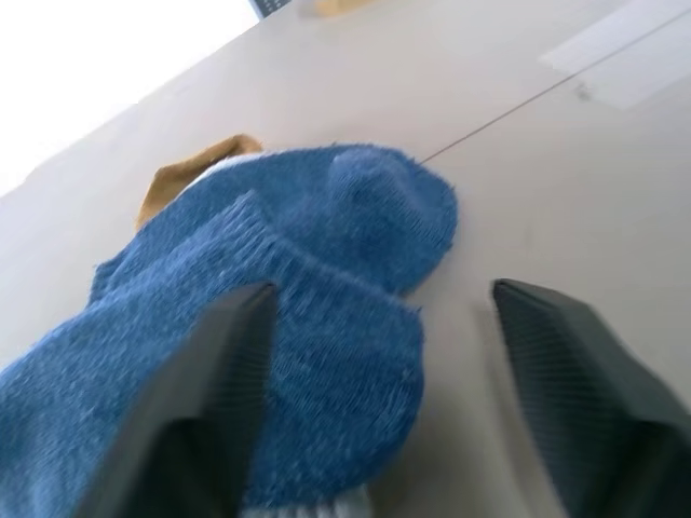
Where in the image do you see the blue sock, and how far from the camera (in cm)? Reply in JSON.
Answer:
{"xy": [293, 357], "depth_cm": 10.4}

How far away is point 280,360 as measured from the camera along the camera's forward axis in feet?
0.34

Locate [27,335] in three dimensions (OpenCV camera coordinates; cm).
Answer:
(-20.7, 4.9, 27.0)

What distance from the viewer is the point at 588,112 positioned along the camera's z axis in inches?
6.41

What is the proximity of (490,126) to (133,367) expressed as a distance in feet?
0.55

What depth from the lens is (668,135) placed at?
0.14m

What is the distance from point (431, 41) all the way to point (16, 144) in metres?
0.70

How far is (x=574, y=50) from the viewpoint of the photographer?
19.4cm

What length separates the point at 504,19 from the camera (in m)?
0.25

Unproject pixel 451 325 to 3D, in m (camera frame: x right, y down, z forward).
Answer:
(0.031, 0.019, 0.126)

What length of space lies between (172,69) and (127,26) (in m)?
0.08

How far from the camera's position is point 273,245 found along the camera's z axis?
12.1 centimetres

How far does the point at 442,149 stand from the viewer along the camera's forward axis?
7.47 inches

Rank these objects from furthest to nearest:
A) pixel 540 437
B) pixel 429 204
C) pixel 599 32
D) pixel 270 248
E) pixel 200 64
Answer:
pixel 200 64
pixel 599 32
pixel 429 204
pixel 270 248
pixel 540 437

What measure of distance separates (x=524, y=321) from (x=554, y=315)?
0.048 feet

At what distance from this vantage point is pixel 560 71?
0.19 metres

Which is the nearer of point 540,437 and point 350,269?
point 540,437

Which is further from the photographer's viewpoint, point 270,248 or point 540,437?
point 270,248
